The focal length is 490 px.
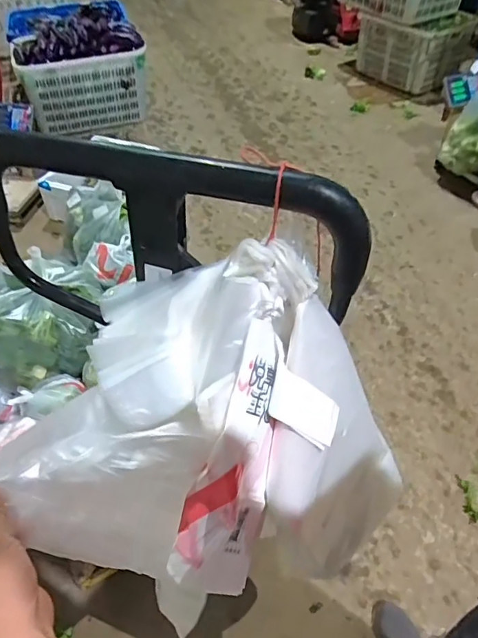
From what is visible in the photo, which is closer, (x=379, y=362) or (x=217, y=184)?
(x=217, y=184)

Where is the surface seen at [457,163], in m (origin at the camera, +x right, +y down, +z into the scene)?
(1.023, -0.704, 2.553)

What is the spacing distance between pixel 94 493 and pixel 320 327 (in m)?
0.277

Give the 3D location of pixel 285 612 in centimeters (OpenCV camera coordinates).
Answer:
(12.3, 78.5, 119.6)

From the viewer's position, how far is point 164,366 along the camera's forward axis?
0.474 metres

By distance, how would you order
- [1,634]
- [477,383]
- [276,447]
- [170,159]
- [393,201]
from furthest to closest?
[393,201] > [477,383] > [276,447] > [170,159] > [1,634]

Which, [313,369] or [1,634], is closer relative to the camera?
[1,634]

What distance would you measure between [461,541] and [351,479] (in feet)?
3.057

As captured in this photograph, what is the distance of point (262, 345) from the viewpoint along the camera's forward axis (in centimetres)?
46.8

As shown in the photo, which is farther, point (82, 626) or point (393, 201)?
point (393, 201)

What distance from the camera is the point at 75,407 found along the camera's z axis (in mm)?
470

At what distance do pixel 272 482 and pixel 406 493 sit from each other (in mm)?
1129

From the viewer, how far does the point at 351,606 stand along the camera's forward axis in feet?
3.999

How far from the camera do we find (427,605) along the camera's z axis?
1.235 meters

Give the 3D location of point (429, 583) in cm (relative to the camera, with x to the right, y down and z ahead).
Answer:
(52.5, 73.6, 127.6)

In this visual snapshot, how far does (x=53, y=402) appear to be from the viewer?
117.9cm

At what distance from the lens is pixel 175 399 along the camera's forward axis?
479 millimetres

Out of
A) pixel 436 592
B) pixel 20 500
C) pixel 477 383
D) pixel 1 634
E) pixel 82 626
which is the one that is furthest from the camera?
pixel 477 383

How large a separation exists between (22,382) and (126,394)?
0.995 m

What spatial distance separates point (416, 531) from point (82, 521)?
1.246m

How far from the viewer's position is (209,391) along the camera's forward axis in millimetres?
438

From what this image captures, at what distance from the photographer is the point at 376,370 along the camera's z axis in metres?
1.804

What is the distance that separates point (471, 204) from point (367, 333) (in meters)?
1.011
